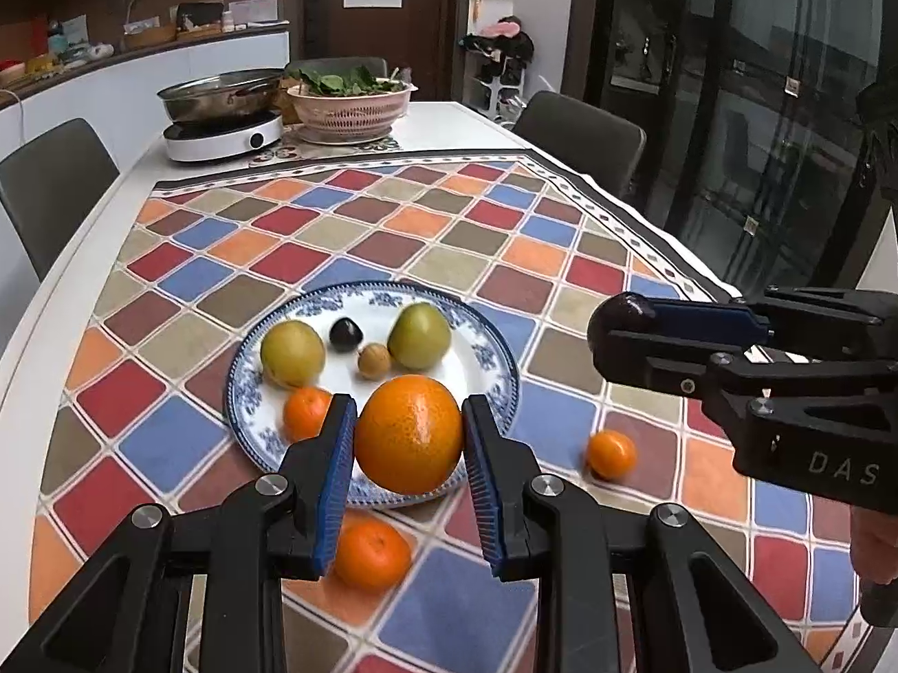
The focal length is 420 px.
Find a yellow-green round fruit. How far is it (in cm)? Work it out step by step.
Location: (293, 352)
Endpoints: (260, 354), (325, 354)
Span in pixels = 325 - 260 = 65 px
Actual span ≈ 4.7 cm
Depth = focal length · actual span / span in pixels = 420 · 4.7 / 65 = 30.4 cm
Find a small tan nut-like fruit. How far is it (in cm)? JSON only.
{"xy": [373, 364], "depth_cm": 30.3}
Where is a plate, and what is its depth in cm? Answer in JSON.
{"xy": [480, 364], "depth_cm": 32.3}
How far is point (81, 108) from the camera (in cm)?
115.2
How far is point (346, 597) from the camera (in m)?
0.188
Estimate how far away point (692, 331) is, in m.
0.135
